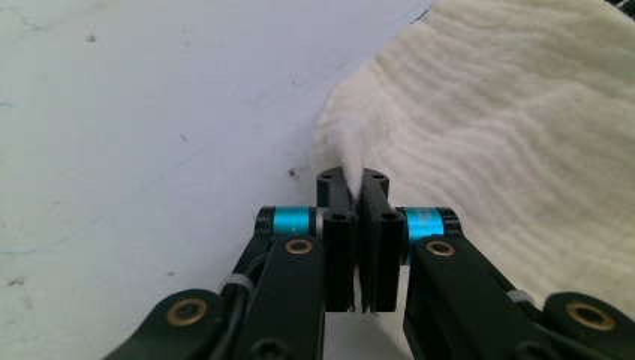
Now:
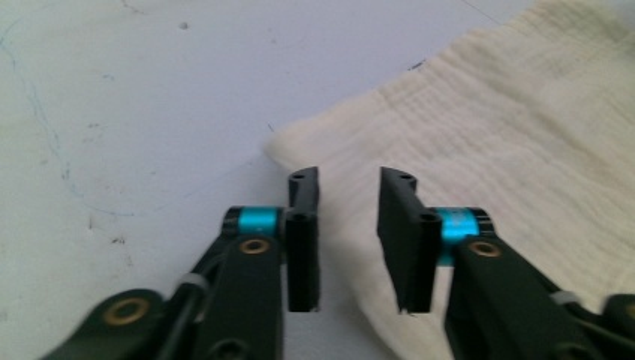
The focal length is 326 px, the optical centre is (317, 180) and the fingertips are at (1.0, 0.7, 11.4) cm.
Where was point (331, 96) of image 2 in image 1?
[249, 96]
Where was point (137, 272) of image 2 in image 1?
[37, 313]
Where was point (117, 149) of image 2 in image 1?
[16, 182]
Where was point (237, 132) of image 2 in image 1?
[148, 148]
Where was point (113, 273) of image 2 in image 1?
[10, 319]
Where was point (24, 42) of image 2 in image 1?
out of view
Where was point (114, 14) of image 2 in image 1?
[13, 34]
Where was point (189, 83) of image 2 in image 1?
[97, 100]
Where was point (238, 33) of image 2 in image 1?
[151, 40]
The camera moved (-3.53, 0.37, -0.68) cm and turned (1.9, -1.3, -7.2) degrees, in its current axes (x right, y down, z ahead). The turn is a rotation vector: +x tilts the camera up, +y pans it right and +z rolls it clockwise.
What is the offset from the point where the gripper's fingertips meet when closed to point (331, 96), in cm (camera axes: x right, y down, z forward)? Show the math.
Same point in image 1: (249, 96)
Lens distortion: small
With the camera's turn undone = (249, 96) rotated by (-1.9, 1.3, 7.2) degrees = (267, 100)
Parallax in x = 267 - 331 = -64 px
Pixels from centre = 267 - 317 = -50 px
Depth = (focal length * move right - pixels from centre * move ahead) / parallax = (326 * (-3.53) - (-50) * (-0.68)) / (-64) = (-1150.78 - 34) / (-64) = -1184.78 / (-64) = 18.5 cm
Right of the camera = (x - centre x) * depth / focal length = (331 - 317) * 18.5 / 326 = 0.8 cm
Down from the camera = (y - centre y) * depth / focal length = (96 - 180) * 18.5 / 326 = -4.8 cm
From the fingertips = (right, down, depth) - fingertips = (0.8, -4.8, 18.5) - (1.0, 0.7, 11.4) = (-0.2, -5.5, 7.1) cm
Is that point where the fingertips would close? no
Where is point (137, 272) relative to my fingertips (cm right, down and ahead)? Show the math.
Same point in image 1: (37, 313)
Lens distortion: small
With the camera's turn undone = (37, 313) rotated by (-1.9, 1.3, 7.2) degrees = (31, 287)
Parallax in x = 31 - 137 = -106 px
Pixels from centre = 31 - 317 = -286 px
Depth = (focal length * move right - pixels from centre * move ahead) / parallax = (326 * (-3.53) - (-286) * (-0.68)) / (-106) = (-1150.78 - 194.48) / (-106) = -1345.26 / (-106) = 12.7 cm
Right of the camera = (x - centre x) * depth / focal length = (137 - 317) * 12.7 / 326 = -7.0 cm
Down from the camera = (y - centre y) * depth / focal length = (272 - 180) * 12.7 / 326 = 3.6 cm
From the fingertips = (right, down, depth) - fingertips = (-7.0, 3.6, 12.7) - (1.0, 0.7, 11.4) = (-8.0, 2.9, 1.3) cm
Is that point where the fingertips would close? no
